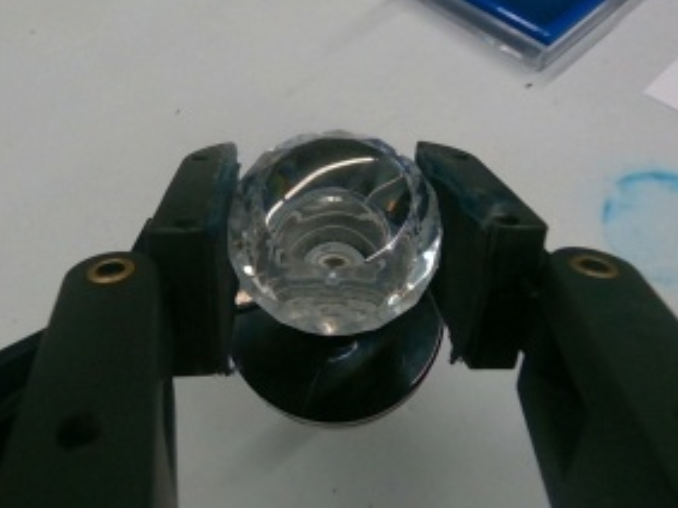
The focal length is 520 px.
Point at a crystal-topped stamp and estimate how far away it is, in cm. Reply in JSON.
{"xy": [334, 248], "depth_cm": 9.7}
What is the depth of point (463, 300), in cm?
9.0
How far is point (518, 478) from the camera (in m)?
0.162
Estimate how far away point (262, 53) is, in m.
0.270
